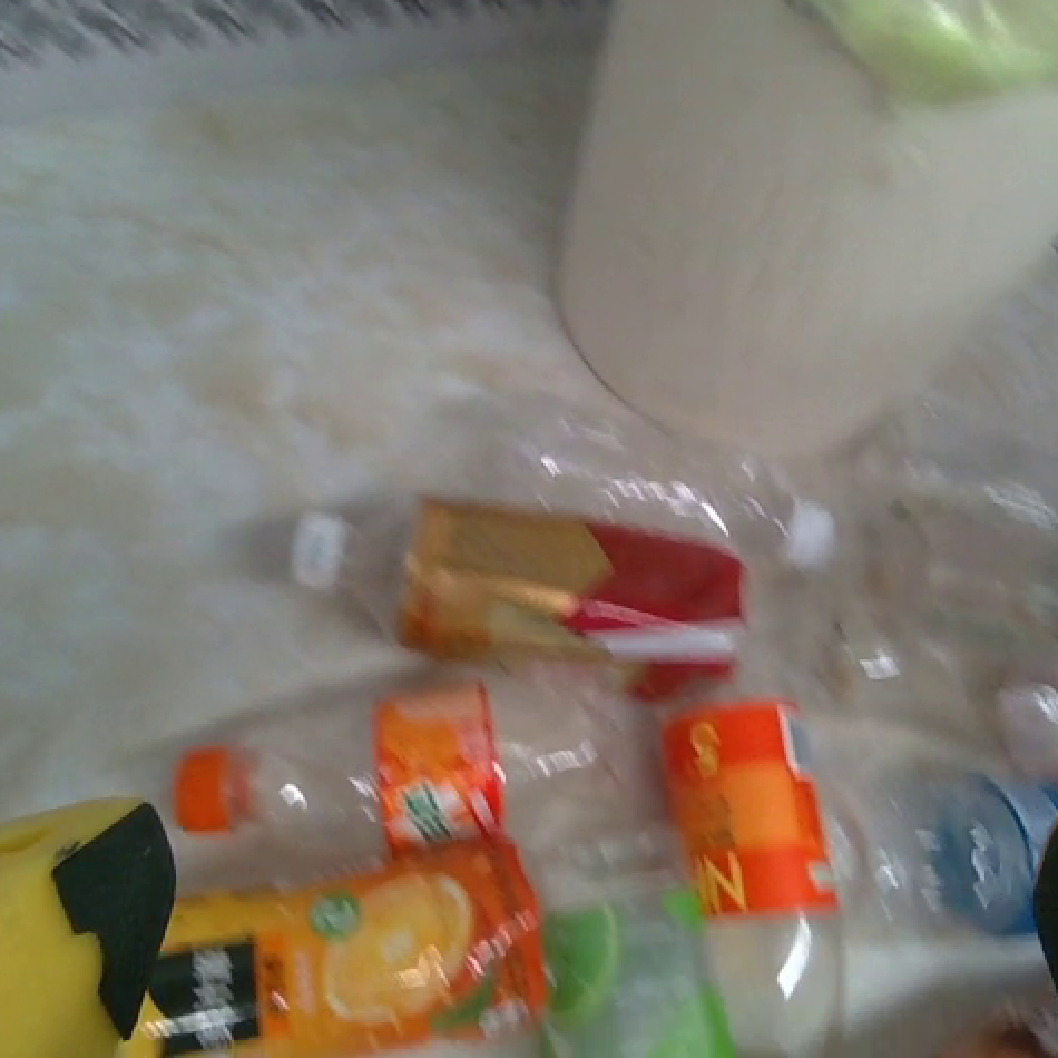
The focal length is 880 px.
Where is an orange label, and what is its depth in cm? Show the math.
Position in the image: (740, 789)
Opposite edges: (725, 709), (766, 910)
Apparent size = sqrt((766 - 725)^2 + (910 - 709)^2) = 205 px
Actual size: about 7.1 cm
Depth = focal length * actual size / apparent size = 880 * 7.1 / 205 = 30.5 cm
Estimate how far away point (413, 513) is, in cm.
34.6
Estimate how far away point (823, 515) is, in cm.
41.9
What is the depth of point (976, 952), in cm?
37.4
